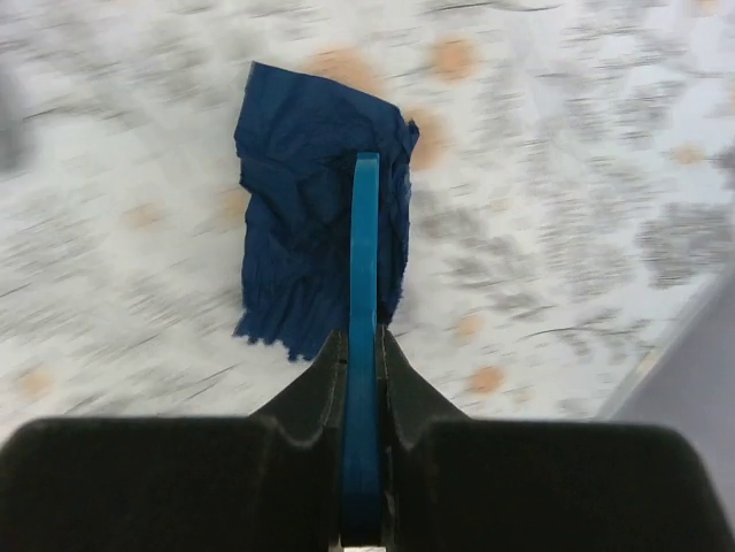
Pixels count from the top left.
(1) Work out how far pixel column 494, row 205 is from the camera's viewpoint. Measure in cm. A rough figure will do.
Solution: Somewhere near 23 centimeters.
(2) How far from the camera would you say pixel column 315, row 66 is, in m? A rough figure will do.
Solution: Close to 0.19 meters.
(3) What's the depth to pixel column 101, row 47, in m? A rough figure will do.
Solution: Roughly 0.18 meters from the viewpoint.
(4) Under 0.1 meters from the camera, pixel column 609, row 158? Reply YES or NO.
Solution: NO
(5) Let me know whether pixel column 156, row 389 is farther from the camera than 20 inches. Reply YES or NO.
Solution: NO
